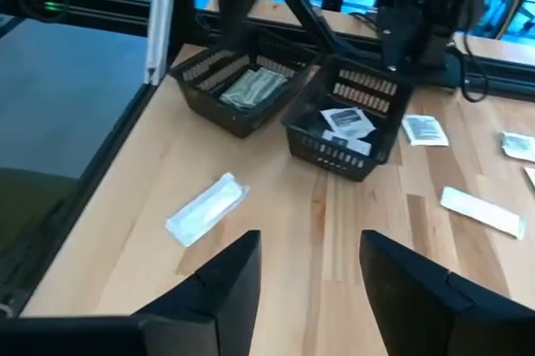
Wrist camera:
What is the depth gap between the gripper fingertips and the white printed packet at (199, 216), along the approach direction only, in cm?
19.4 cm
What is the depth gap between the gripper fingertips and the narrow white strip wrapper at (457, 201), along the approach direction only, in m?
0.242 m
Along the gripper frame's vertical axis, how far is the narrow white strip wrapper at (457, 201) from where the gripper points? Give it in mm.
Down: 90 mm
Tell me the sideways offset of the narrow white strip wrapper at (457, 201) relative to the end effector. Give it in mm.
Right: 179 mm
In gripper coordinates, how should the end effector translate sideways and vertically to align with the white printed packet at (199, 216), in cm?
Left: 9.4 cm / down: 8.5 cm
